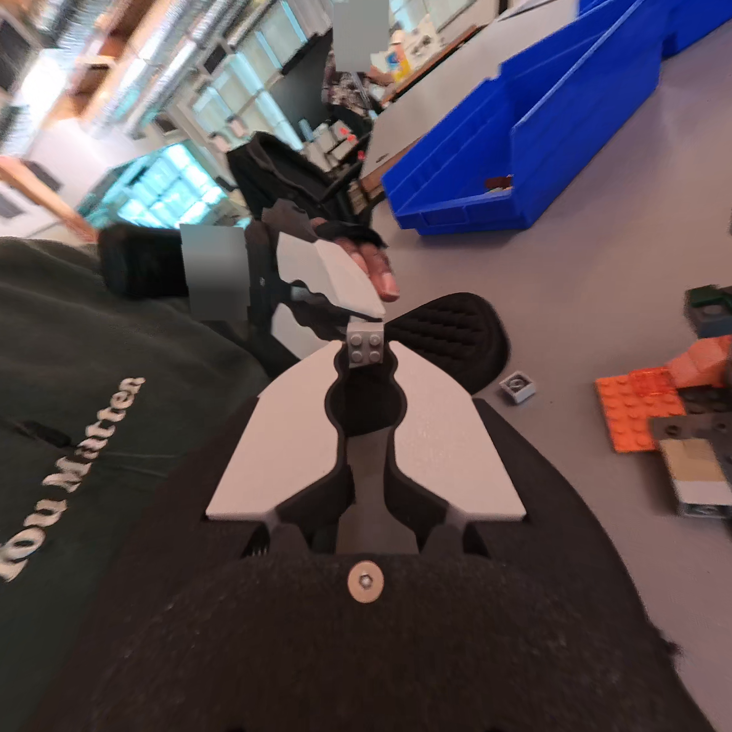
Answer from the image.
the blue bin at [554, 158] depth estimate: 31.3 cm
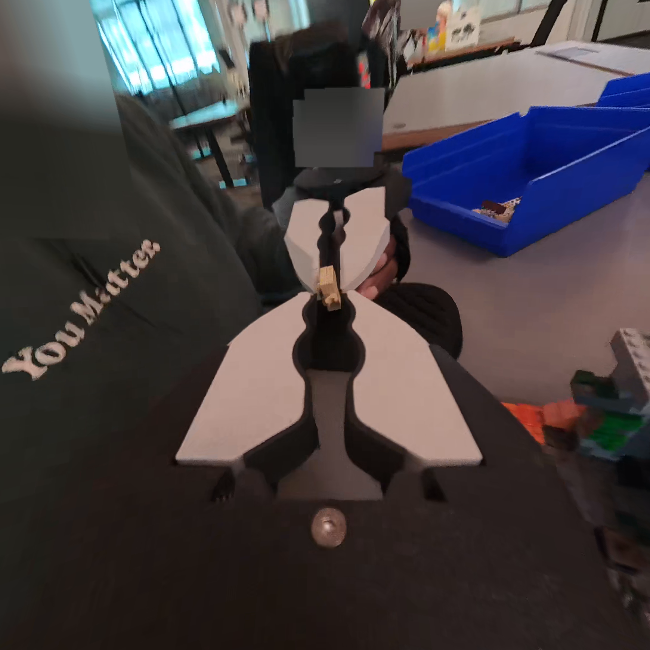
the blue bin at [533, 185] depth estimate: 31.1 cm
